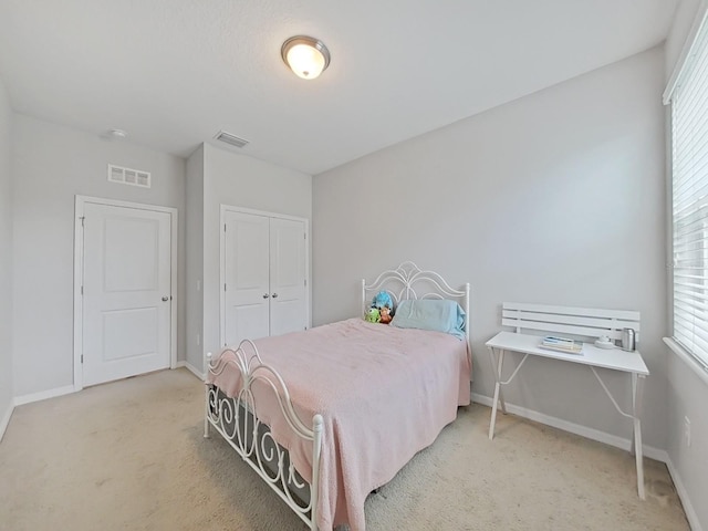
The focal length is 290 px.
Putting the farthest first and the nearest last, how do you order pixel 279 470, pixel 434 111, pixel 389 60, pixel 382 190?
pixel 382 190 → pixel 434 111 → pixel 389 60 → pixel 279 470

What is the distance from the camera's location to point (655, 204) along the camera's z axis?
6.39ft

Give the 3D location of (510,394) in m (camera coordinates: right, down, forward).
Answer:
(1.37, 1.13, 2.52)

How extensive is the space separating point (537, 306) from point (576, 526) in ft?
4.60

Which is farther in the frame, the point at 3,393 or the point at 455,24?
the point at 3,393

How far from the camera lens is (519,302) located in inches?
98.0

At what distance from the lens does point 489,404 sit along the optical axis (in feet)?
8.71

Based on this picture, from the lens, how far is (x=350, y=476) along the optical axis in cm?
127

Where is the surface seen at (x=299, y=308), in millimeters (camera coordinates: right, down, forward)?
(-828, 644, 4355)

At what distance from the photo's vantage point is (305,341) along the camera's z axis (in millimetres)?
2385

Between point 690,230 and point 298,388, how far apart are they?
2.27m

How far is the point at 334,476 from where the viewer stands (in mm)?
1261

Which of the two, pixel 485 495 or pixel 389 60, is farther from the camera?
pixel 389 60

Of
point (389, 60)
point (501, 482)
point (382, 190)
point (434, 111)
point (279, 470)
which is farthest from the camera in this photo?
point (382, 190)

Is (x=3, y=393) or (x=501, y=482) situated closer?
(x=501, y=482)

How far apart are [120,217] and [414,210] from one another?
3.34 meters

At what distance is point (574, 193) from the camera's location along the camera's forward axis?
2.24m

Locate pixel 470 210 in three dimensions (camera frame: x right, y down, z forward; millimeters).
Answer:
(1134, -532, 2801)

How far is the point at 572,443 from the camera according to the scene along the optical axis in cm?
211

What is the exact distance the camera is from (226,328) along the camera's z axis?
3.50 m

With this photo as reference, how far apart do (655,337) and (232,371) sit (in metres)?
2.82

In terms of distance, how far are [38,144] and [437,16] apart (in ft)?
12.3

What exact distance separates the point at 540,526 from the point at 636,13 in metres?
2.90
